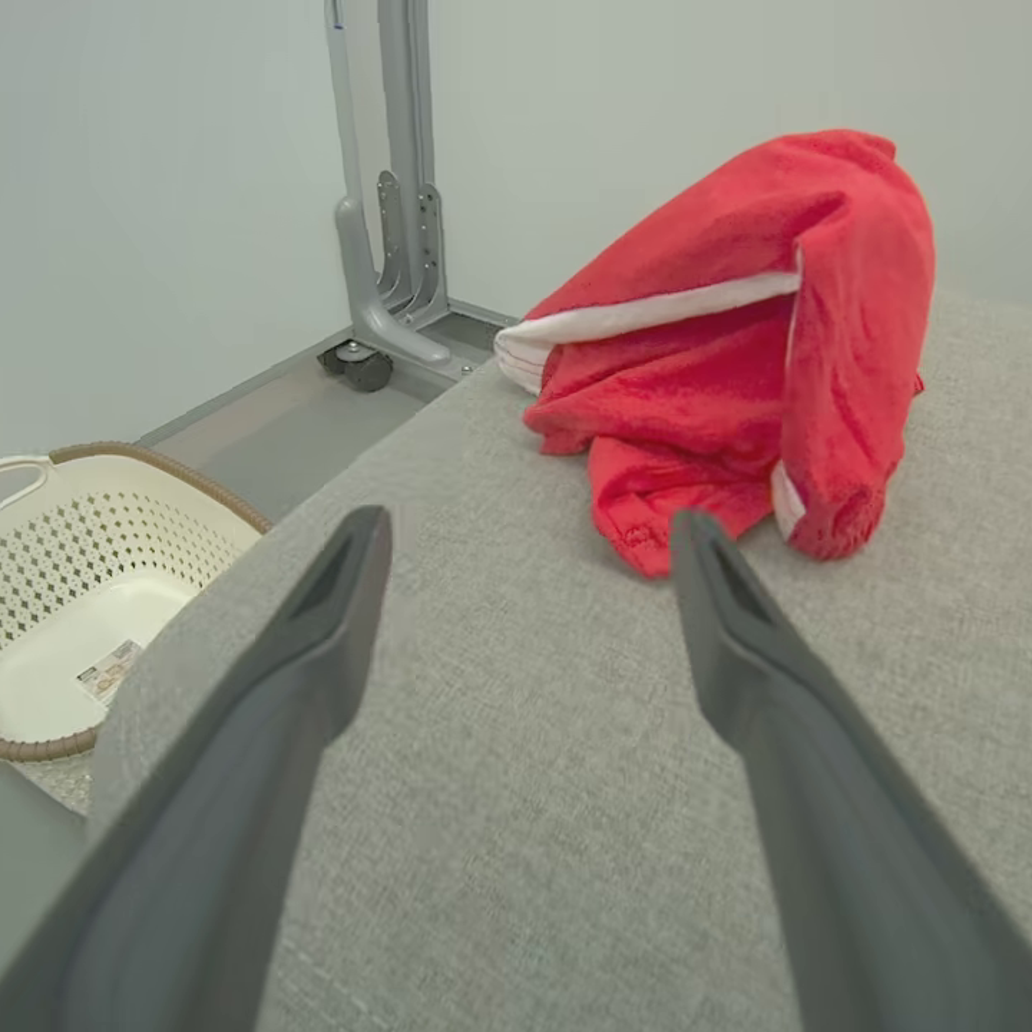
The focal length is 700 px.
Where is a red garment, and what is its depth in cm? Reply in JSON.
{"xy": [714, 356], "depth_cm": 24.1}
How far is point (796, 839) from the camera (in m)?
0.065
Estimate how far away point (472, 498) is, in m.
0.279
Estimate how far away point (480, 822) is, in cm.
18.9
